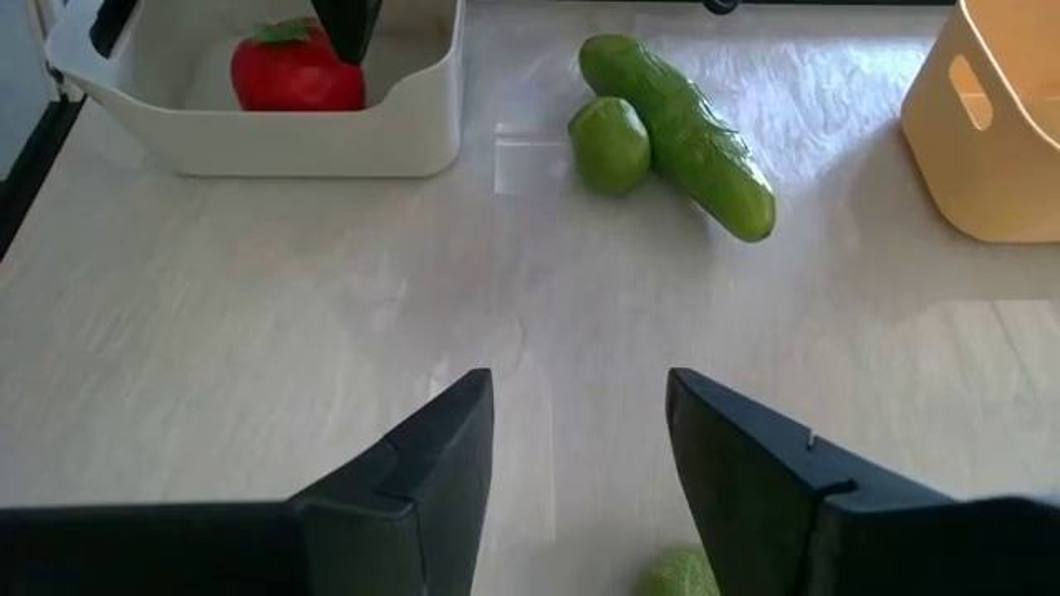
Operator: How much is the width of the lime @ (608, 134)?
[A] 0.041 meters
[B] 0.022 meters
Robot: [A] 0.041 meters
Operator: The cucumber @ (701, 154) is how far from the camera?
[A] 0.184 meters
[B] 0.457 meters
[C] 0.290 meters
Robot: [C] 0.290 meters
